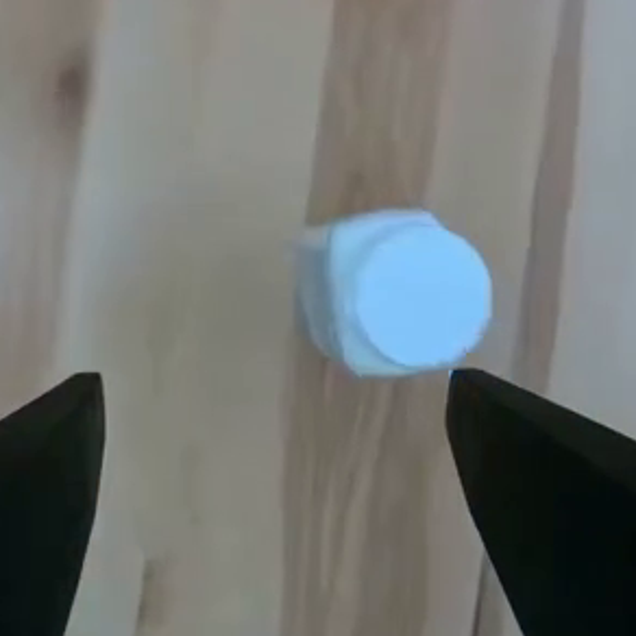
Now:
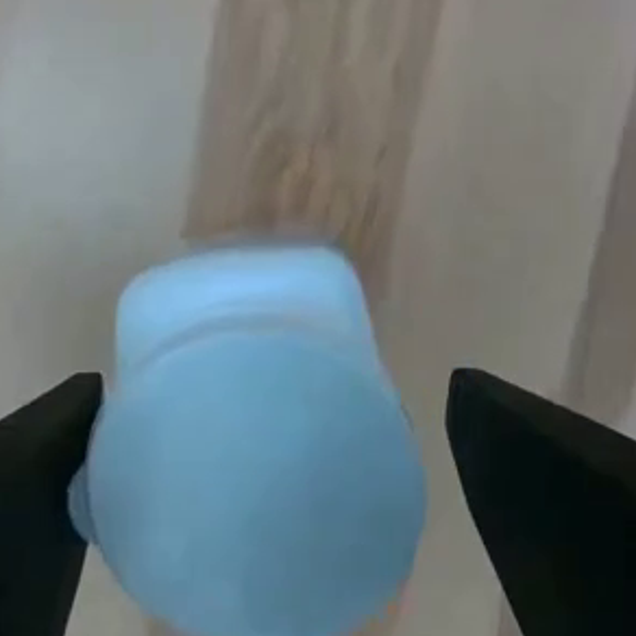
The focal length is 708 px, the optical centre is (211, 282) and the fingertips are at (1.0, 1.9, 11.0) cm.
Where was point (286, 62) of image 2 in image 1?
[358, 136]
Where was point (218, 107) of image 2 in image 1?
[322, 158]
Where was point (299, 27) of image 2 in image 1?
[365, 116]
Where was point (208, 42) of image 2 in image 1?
[315, 124]
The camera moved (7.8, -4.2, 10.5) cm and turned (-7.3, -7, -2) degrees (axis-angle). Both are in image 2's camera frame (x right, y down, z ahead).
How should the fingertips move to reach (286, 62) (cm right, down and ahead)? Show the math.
Match in image 1: (358, 136)
Lens distortion: small
Corrected for the turn = (358, 136) rotated by (7.3, 7, 2) degrees = (465, 39)
Parallax in x = 465 − 286 = 179 px
Pixels from centre = 465 − 211 = 254 px
Depth = (focal length × move right − pixels from centre × move ahead) ÷ parallax = (708 × 7.8 − 254 × 10.5) ÷ 179 = (5522.4 − 2667) ÷ 179 = 2855.4 ÷ 179 = 16.0 cm
Right of the camera = (x − centre x) × depth ÷ focal length = (286 − 211) × 16.0 ÷ 708 = 1.7 cm
Down from the camera = (y − centre y) × depth ÷ focal length = (62 − 282) × 16.0 ÷ 708 = -5.0 cm
From the fingertips = (right, down, depth) − fingertips = (1.7, -5.0, 16.0) − (1.0, 1.9, 11.0) = (0.7, -6.9, 5.0) cm
Between the fingers? no
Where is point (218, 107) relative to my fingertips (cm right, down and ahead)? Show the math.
Match in image 1: (322, 158)
Lens distortion: small
Corrected for the turn = (322, 158) rotated by (7.3, 7, 2) degrees = (424, 63)
Parallax in x = 424 − 218 = 206 px
Pixels from centre = 424 − 211 = 213 px
Depth = (focal length × move right − pixels from centre × move ahead) ÷ parallax = (708 × 7.8 − 213 × 10.5) ÷ 206 = (5522.4 − 2236.5) ÷ 206 = 3285.9 ÷ 206 = 16.0 cm
Right of the camera = (x − centre x) × depth ÷ focal length = (218 − 211) × 16.0 ÷ 708 = 0.2 cm
Down from the camera = (y − centre y) × depth ÷ focal length = (107 − 282) × 16.0 ÷ 708 = -4.0 cm
From the fingertips = (right, down, depth) − fingertips = (0.2, -4.0, 16.0) − (1.0, 1.9, 11.0) = (-0.8, -5.9, 5.0) cm
Between the fingers? no
